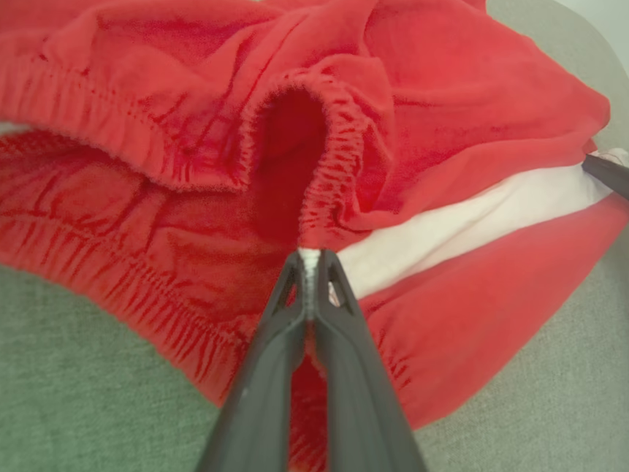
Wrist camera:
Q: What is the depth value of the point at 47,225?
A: 9.4 cm.
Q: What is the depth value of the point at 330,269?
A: 9.8 cm.
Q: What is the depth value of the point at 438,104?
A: 16.1 cm.
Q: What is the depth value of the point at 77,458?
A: 8.8 cm.
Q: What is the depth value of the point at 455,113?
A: 16.7 cm.
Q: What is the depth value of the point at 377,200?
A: 14.3 cm.
